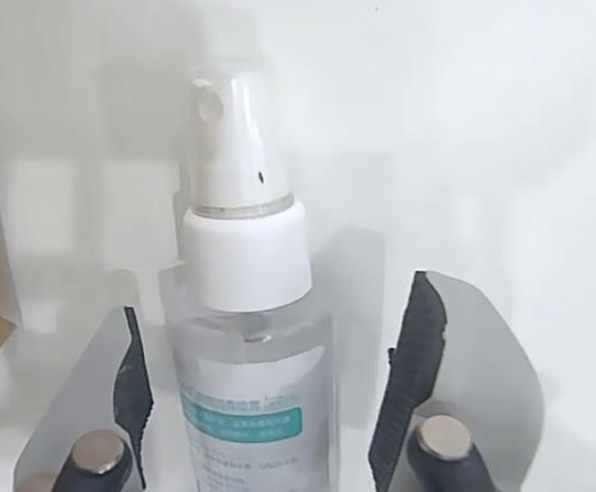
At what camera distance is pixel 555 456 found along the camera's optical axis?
0.510ft

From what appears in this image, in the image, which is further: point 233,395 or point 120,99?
point 120,99

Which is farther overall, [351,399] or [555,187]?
[351,399]

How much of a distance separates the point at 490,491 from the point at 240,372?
0.170 feet

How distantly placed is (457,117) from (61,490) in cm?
10.8

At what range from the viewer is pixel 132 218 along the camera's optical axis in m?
0.14

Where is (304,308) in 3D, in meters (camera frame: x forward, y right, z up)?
(0.110, 0.000, -0.013)

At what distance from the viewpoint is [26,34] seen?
0.13 meters

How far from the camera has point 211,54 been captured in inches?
4.92

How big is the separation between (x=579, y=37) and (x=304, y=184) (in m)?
0.07

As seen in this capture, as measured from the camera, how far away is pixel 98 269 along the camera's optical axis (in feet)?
0.48

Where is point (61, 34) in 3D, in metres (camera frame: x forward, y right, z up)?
(0.125, -0.054, 0.047)

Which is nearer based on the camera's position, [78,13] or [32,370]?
[78,13]

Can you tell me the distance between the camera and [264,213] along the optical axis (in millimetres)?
103

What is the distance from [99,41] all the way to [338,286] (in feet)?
0.26

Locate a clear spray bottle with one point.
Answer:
[248,410]

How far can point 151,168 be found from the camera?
135 mm

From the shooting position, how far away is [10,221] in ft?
0.47
